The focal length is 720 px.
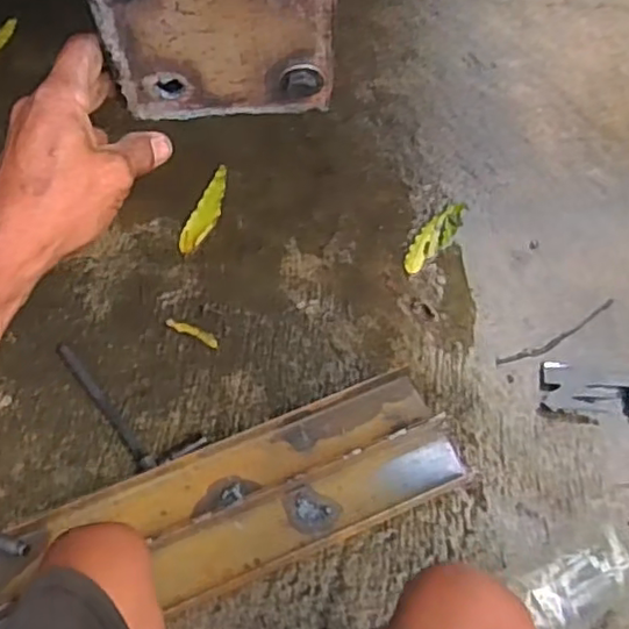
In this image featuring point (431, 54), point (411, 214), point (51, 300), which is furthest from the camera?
point (431, 54)

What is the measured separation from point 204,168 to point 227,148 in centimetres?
5.8

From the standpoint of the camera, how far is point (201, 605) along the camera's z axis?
0.772 metres

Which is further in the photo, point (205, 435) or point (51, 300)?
point (51, 300)

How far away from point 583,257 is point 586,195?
11.7 cm

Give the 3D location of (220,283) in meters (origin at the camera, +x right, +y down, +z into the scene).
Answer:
(-0.137, -0.045, 1.024)

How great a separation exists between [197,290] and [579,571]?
57.5 cm

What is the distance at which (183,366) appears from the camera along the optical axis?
940 millimetres

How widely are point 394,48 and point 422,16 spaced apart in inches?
4.36

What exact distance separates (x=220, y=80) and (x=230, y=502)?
0.524 meters

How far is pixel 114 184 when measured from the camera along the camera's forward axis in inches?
15.02

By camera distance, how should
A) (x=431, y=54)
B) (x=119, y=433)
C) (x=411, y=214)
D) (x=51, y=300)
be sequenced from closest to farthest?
1. (x=119, y=433)
2. (x=51, y=300)
3. (x=411, y=214)
4. (x=431, y=54)

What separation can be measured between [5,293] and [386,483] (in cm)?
58.8

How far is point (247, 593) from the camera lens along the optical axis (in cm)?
78.7

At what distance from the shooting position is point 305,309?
3.282 feet

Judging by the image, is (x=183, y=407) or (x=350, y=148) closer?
(x=183, y=407)

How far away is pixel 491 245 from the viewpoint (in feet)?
3.583

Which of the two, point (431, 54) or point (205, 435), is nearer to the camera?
point (205, 435)

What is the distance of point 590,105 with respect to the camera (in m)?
1.292

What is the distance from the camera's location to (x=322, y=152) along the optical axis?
118.5cm

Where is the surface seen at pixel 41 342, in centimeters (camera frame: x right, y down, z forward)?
(-36.9, 3.8, 94.2)

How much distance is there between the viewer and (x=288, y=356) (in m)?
0.959

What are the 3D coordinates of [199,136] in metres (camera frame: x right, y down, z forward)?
(-0.194, -0.298, 1.184)
